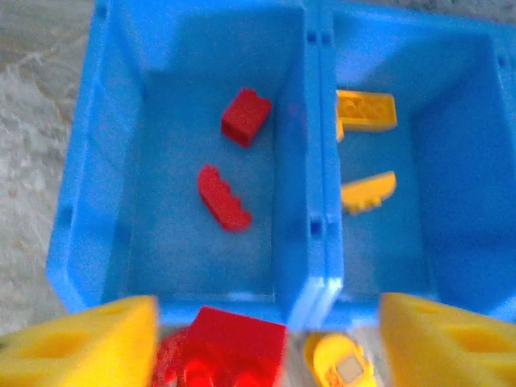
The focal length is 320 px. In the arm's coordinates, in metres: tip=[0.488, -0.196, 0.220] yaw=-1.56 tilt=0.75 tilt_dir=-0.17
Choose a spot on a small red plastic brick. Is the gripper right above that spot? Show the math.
Small red plastic brick: pixel (247, 110)
Going straight down, the gripper lands at: (233, 297)
Gap right in the image ~ 0.011 m
Gap up in the image ~ 0.162 m
Image right, in the arm's axes = (cos(yaw), sin(yaw)) = (cos(-1.56), sin(-1.56)) = (0.011, -1.000)
Image up, in the arm's axes = (-sin(yaw), cos(yaw)) = (1.000, 0.011)
Move = gap right * image right + gap up * image up = 0.011 * (0.011, -1.000) + 0.162 * (1.000, 0.011) = (0.162, -0.009) m
Target = tip + move = (0.488, -0.196) + (0.162, -0.009) = (0.650, -0.205) m
Length of the move = sqrt(0.162**2 + (-0.009)**2) = 0.162 m
Lined up (within 0.02 m)? 0.162 >= 0.02, so no
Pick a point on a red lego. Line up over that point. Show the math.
Red lego: pixel (222, 205)
Going straight down, the gripper lands at: (233, 297)
Gap right in the image ~ -0.009 m
Gap up in the image ~ 0.073 m
Image right, in the arm's axes = (cos(yaw), sin(yaw)) = (cos(-1.56), sin(-1.56)) = (0.011, -1.000)
Image up, in the arm's axes = (-sin(yaw), cos(yaw)) = (1.000, 0.011)
Move = gap right * image right + gap up * image up = -0.009 * (0.011, -1.000) + 0.073 * (1.000, 0.011) = (0.073, 0.010) m
Target = tip + move = (0.488, -0.196) + (0.073, 0.010) = (0.561, -0.186) m
Length of the move = sqrt(0.073**2 + 0.010**2) = 0.074 m
Lined up already (within 0.02 m)? 0.074 >= 0.02, so no
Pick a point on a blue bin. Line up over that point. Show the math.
Blue bin: pixel (167, 64)
Going straight down, the gripper lands at: (233, 297)
Gap right in the image ~ -0.064 m
Gap up in the image ~ 0.198 m
Image right, in the arm's axes = (cos(yaw), sin(yaw)) = (cos(-1.56), sin(-1.56)) = (0.011, -1.000)
Image up, in the arm's axes = (-sin(yaw), cos(yaw)) = (1.000, 0.011)
Move = gap right * image right + gap up * image up = -0.064 * (0.011, -1.000) + 0.198 * (1.000, 0.011) = (0.197, 0.066) m
Target = tip + move = (0.488, -0.196) + (0.197, 0.066) = (0.685, -0.130) m
Length of the move = sqrt(0.197**2 + 0.066**2) = 0.208 m
Lined up already (within 0.02 m)? 0.208 >= 0.02, so no
